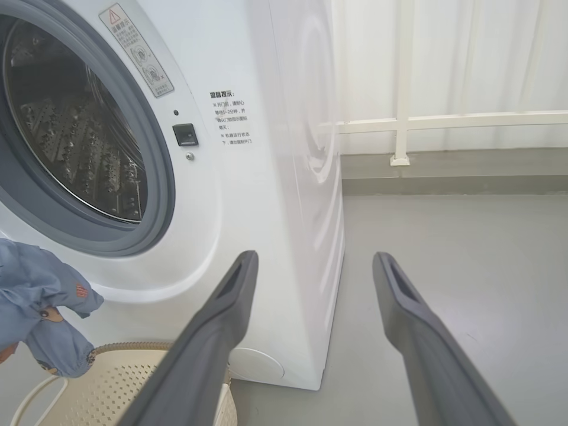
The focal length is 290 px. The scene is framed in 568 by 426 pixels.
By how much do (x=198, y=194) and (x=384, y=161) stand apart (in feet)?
3.296

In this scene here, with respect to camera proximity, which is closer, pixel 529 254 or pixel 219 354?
pixel 219 354

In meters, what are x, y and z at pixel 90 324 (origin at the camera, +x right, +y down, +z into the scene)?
(-0.358, 0.206, 0.539)

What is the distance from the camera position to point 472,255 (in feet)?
2.369

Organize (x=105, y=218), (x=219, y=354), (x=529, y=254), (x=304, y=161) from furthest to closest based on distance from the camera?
(x=529, y=254) > (x=105, y=218) > (x=304, y=161) > (x=219, y=354)

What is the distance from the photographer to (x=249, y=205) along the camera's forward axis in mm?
307

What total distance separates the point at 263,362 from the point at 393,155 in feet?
3.242

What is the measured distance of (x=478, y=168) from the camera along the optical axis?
1009 millimetres

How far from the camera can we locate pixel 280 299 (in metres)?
0.370

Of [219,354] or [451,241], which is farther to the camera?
[451,241]

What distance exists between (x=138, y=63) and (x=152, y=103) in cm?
3.6

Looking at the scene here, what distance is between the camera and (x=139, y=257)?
432mm

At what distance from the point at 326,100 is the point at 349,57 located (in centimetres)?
70.8

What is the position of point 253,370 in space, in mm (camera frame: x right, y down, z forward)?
(-54, 272, 485)

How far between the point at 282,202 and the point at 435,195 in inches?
35.66

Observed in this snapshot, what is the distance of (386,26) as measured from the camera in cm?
99.7

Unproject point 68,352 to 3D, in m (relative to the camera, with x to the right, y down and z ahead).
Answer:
(-0.241, 0.156, 0.324)

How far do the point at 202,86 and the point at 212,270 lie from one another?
21.3 centimetres

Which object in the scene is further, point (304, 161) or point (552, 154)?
point (552, 154)

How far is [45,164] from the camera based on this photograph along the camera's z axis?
1.656 feet

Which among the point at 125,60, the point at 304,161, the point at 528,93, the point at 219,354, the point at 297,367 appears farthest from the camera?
the point at 528,93

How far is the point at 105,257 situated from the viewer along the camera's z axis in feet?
1.488

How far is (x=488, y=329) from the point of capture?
533 mm
